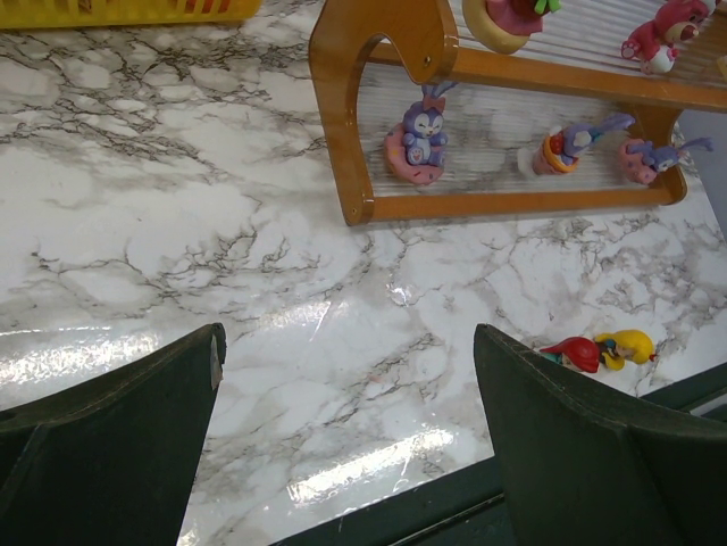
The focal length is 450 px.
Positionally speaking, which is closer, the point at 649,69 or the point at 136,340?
the point at 136,340

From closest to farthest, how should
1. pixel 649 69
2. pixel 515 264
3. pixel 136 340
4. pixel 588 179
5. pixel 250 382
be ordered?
pixel 136 340 < pixel 250 382 < pixel 649 69 < pixel 515 264 < pixel 588 179

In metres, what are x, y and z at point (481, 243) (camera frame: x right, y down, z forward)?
(0.118, -0.035, 0.458)

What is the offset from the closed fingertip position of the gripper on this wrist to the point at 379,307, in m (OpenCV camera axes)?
(0.018, 0.007, 0.239)

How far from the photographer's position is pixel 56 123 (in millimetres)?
316

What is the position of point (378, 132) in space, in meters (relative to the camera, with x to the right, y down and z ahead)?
(0.012, -0.143, 0.436)

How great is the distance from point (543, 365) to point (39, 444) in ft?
0.32

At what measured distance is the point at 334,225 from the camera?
0.39m

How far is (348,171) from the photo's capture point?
381mm

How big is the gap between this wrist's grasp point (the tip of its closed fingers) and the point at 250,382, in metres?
0.20

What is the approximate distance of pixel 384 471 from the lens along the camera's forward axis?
35.0cm

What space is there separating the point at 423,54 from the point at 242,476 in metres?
0.30

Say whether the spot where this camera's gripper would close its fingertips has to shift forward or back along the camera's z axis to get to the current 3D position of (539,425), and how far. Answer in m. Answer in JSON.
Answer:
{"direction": "back", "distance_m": 0.056}

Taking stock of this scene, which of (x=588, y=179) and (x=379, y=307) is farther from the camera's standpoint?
(x=588, y=179)

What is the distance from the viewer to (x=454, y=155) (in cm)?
47.5

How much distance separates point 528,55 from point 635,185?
370 mm

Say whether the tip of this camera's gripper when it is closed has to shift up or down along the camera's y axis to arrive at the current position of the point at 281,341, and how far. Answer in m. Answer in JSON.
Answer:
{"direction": "down", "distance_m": 0.030}

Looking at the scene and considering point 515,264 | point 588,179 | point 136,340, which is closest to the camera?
point 136,340

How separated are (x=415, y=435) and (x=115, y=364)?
0.23 meters

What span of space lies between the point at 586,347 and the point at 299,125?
0.34 metres

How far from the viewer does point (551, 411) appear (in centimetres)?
8.7

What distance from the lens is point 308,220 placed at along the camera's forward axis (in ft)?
1.25

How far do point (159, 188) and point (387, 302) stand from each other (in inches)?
8.07

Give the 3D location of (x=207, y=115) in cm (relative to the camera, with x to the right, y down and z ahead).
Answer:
(-13.2, -13.5, 36.7)

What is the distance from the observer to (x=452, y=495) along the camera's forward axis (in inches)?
14.57

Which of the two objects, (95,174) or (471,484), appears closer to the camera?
(95,174)

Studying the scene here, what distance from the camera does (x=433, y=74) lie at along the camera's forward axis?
10.46 inches
